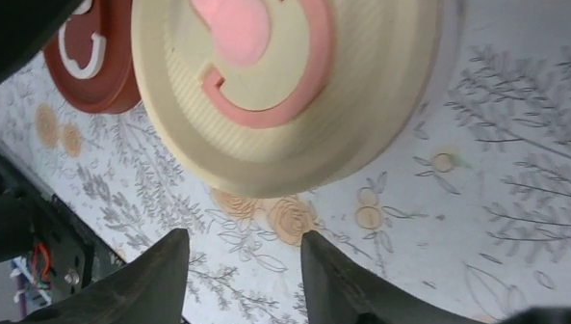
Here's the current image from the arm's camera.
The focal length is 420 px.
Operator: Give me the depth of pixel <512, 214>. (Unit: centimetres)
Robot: Around 16.6 centimeters.
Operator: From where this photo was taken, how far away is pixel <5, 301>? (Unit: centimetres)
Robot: Depth: 45.7 centimeters.
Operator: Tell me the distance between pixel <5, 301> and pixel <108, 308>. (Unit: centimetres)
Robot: Straight line: 50.8 centimeters.
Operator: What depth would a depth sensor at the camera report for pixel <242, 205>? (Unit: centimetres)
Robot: Close to 23.9 centimeters.
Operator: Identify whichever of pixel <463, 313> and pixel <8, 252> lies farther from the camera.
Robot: That would be pixel <8, 252>.
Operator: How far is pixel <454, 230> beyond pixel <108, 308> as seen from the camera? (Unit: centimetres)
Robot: Around 10.4 centimeters, I think.
